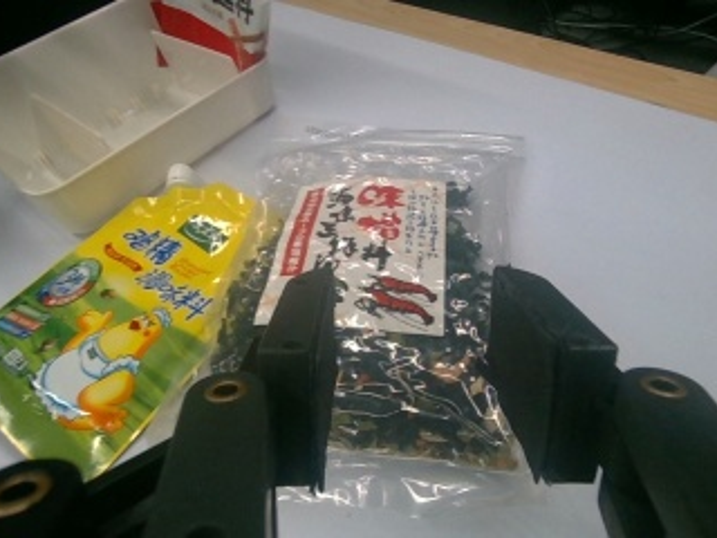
How far is the point at 509,207 from the pouch near 122,303, in centimetres? Answer: 25.6
I want to know how far the pouch near 122,303 is from the camera. (Unit: centimetres) Answer: 30.0
Tell me which of the point at 269,366 and the point at 81,368 sits nearer to the lens. Answer: point at 269,366
Estimate the distance from the camera to the point at 496,427. (Unit: centimetres) Answer: 21.7
Let me know the depth of the point at 509,207. (Unit: centimetres) Answer: 32.7
Which is farther away in this picture, the point at 471,368 or the point at 249,402? Answer: point at 471,368
